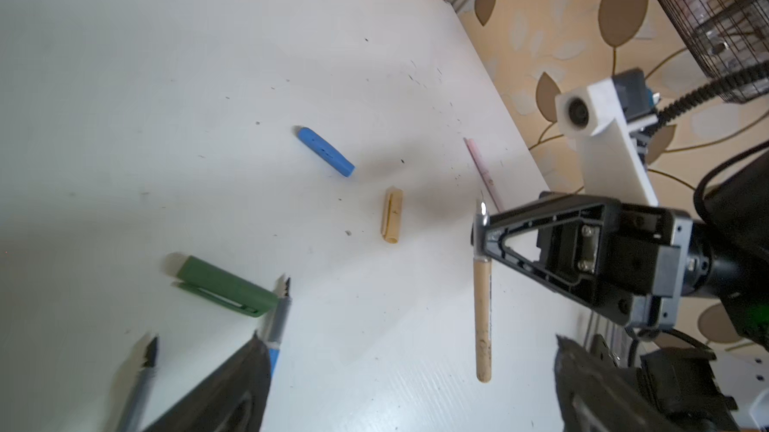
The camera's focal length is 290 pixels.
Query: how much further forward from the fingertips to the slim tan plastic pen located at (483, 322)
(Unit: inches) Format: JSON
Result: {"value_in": 2.7}
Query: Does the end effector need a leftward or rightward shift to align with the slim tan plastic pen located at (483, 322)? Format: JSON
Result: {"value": "right"}
